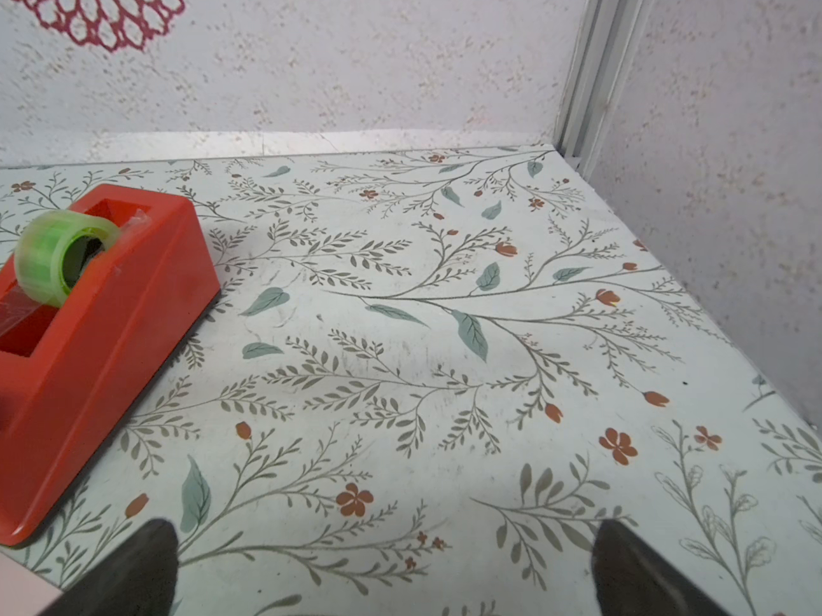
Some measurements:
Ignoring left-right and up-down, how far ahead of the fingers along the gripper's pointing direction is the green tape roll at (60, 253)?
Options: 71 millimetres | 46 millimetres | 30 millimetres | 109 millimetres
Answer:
109 millimetres
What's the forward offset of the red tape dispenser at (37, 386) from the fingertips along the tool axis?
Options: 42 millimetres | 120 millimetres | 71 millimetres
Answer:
71 millimetres
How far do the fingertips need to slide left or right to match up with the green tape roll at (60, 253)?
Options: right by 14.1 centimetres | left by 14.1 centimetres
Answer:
left by 14.1 centimetres
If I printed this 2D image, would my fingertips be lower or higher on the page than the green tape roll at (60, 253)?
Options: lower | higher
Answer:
lower
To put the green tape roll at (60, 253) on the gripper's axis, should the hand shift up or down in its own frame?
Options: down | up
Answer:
up
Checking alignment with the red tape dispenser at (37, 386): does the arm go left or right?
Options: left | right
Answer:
left
